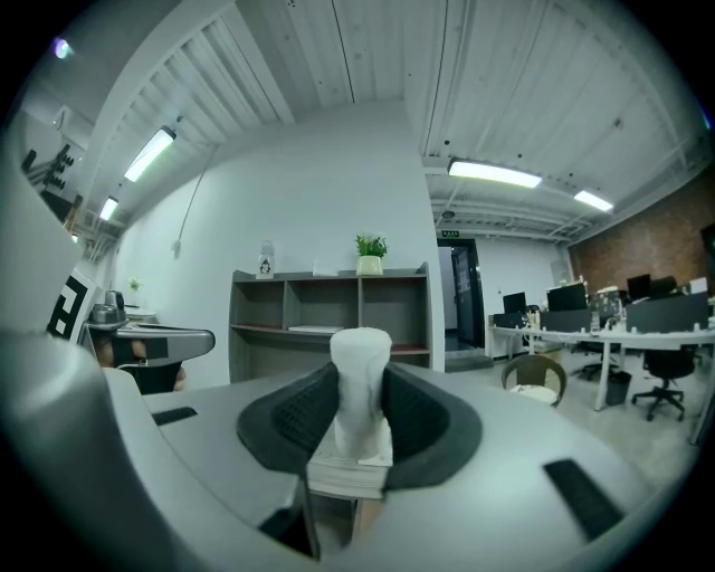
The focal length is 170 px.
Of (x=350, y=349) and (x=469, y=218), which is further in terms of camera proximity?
(x=469, y=218)

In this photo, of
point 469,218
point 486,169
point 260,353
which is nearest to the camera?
point 260,353

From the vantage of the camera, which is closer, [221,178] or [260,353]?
[260,353]

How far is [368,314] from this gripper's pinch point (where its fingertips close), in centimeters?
60.8

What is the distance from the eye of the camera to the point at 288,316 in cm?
65.1

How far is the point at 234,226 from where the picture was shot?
2.953ft

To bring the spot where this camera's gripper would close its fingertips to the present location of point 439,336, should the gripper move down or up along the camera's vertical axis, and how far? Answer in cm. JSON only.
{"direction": "down", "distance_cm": 16.9}

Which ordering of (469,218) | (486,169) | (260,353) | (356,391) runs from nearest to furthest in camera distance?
(356,391) < (260,353) < (486,169) < (469,218)

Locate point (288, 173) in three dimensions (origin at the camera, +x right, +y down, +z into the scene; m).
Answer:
(-0.441, -0.694, 0.911)

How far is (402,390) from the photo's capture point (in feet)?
0.282

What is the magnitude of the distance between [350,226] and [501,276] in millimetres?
3791

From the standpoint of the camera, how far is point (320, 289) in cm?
75.3

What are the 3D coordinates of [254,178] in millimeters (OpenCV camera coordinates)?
(-733, -740, 960)

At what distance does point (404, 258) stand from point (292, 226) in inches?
23.50

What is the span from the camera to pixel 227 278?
0.838 meters

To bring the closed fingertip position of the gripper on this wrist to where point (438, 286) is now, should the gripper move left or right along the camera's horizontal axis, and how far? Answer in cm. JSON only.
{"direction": "right", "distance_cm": 35.2}

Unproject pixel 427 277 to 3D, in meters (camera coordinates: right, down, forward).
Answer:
(0.248, -0.022, 0.585)

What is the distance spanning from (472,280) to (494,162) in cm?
239.9

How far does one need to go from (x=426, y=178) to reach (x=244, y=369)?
2.619 meters

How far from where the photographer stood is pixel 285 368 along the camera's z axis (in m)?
0.714

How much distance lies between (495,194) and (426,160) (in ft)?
4.630

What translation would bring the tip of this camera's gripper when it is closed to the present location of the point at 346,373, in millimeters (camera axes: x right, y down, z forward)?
(-1, 5, -5)

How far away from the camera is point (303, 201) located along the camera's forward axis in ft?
2.792

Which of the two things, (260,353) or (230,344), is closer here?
(230,344)

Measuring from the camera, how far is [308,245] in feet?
2.624

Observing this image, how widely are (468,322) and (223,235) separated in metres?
4.200

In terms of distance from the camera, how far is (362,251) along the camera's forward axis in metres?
0.633
